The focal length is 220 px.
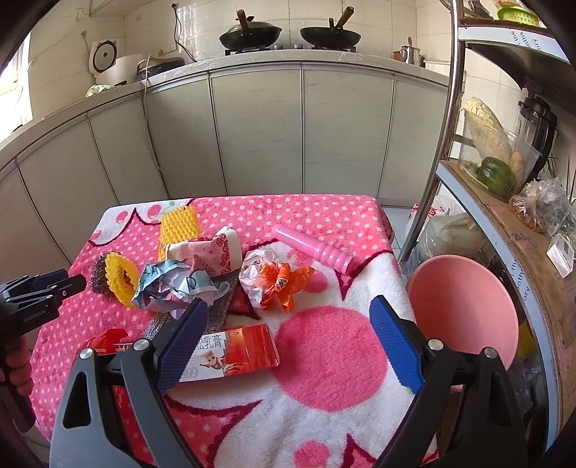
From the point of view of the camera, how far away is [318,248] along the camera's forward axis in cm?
25.2

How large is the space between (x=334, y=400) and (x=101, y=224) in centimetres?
47.4

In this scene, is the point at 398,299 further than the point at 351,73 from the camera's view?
No

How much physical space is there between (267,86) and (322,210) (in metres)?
0.741

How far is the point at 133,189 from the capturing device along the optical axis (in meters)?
0.835

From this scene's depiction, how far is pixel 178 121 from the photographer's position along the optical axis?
33.68 inches

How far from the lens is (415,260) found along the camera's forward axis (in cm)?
60.6

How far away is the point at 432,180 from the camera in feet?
1.680

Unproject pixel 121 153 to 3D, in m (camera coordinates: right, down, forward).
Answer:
(-0.731, -0.367, 0.716)

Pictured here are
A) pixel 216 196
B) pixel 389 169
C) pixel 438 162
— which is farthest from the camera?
pixel 216 196

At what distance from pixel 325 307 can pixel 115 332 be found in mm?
229

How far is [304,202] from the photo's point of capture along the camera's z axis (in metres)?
0.334

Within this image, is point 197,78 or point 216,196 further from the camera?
point 216,196

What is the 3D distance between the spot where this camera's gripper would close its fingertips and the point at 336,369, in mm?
98

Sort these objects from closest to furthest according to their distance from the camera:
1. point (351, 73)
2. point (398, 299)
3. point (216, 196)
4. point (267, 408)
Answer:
point (267, 408) < point (398, 299) < point (351, 73) < point (216, 196)

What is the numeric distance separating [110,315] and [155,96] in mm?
1028

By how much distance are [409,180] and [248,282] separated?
43.29 inches

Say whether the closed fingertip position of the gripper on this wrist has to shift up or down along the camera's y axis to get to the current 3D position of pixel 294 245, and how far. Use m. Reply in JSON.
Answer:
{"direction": "up", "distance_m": 0.027}

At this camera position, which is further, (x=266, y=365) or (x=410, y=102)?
(x=410, y=102)

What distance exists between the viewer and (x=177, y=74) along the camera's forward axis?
0.686 meters

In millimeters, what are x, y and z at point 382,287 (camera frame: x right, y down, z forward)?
(100, 54, 220)

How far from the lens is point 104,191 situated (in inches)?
25.47

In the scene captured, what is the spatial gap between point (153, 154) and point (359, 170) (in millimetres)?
1064

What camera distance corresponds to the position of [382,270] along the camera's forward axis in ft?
0.763

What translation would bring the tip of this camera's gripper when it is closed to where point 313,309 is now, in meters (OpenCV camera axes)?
(0.024, 0.037, 0.088)

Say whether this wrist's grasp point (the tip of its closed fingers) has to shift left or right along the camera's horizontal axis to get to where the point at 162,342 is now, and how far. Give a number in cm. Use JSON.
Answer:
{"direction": "left", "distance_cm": 5.1}

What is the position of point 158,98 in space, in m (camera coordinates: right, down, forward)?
(-0.618, -0.659, 0.760)
